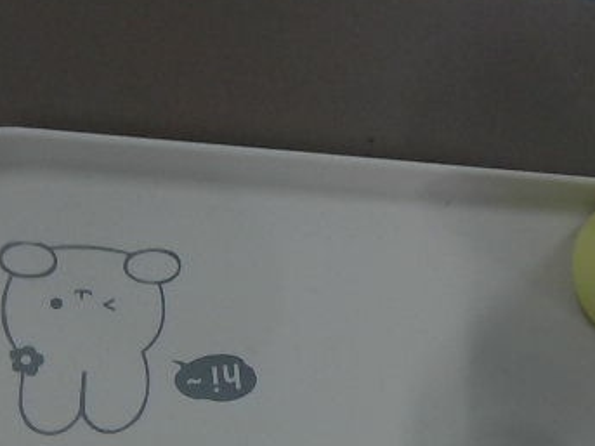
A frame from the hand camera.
For this image, determine the depth of the spot at (318, 26). Don't use digits.
Answer:
thirty-one centimetres
Which is nearest the camera out of the spot at (37, 33) and the spot at (578, 73)?
Answer:
the spot at (37, 33)
How distant is the spot at (413, 380) from the spot at (545, 426)? Don't use digits.
Answer:
six centimetres
